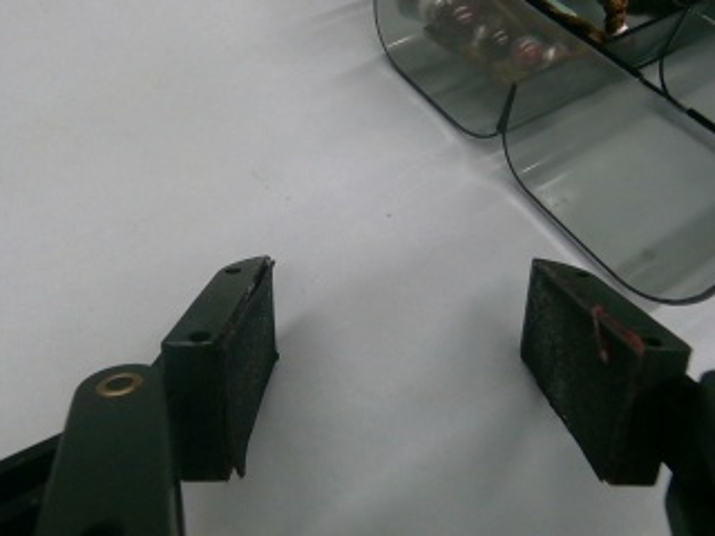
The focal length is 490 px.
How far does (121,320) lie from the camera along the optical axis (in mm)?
111

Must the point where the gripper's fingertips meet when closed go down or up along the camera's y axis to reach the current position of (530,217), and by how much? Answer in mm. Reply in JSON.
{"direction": "up", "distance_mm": 21}

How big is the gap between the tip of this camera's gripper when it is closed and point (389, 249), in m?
0.014

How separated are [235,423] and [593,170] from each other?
0.089 metres

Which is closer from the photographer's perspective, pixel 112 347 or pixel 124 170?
pixel 112 347

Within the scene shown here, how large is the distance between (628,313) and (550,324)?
0.048 feet

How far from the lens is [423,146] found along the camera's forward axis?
13.9 centimetres

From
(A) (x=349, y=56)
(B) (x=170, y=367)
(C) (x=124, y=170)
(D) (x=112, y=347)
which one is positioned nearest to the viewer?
(B) (x=170, y=367)

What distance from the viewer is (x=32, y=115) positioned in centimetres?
14.5

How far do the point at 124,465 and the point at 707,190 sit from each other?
0.322ft

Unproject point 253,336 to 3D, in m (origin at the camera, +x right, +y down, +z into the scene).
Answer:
(-0.017, 0.011, 0.081)

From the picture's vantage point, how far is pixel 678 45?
0.448 ft

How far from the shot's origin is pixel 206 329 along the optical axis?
2.69 inches

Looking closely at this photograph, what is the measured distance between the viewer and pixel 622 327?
0.222 feet

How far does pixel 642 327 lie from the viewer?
0.067 metres

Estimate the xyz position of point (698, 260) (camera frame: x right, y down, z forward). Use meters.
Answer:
(0.065, -0.001, 0.093)

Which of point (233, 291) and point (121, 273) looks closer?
point (233, 291)

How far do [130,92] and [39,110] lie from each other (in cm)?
2.7

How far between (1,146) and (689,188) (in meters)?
0.172

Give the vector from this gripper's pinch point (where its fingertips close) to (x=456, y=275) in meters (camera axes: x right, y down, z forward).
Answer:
(0.015, -0.006, 0.003)

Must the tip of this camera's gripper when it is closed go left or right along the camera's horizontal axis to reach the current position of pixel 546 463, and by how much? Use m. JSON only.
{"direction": "right", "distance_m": 0.028}

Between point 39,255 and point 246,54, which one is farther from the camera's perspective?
point 246,54

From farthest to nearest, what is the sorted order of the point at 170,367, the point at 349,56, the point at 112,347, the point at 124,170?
1. the point at 349,56
2. the point at 124,170
3. the point at 112,347
4. the point at 170,367

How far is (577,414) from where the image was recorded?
0.076 m

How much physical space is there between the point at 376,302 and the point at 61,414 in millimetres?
71

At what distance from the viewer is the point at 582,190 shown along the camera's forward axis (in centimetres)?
11.2

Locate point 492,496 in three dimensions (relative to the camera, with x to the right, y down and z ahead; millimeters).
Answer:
(26, 43, 92)
